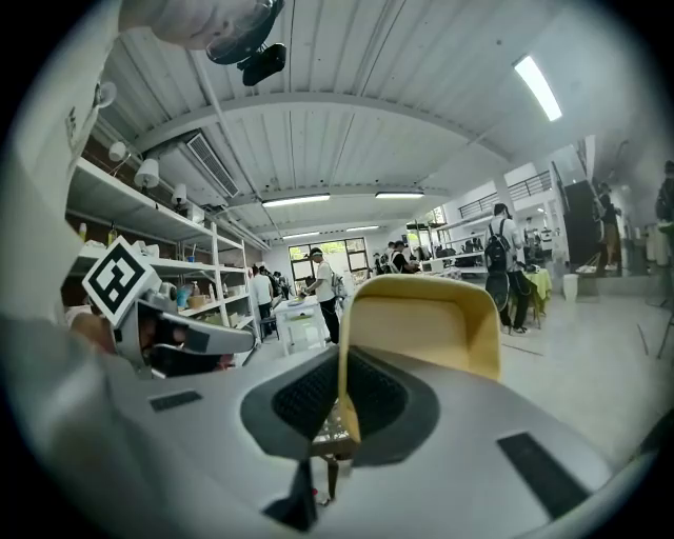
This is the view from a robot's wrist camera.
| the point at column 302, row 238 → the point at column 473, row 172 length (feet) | 16.9 |
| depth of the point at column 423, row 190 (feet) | 11.6 |
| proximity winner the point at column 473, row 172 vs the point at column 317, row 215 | point at column 473, row 172 |
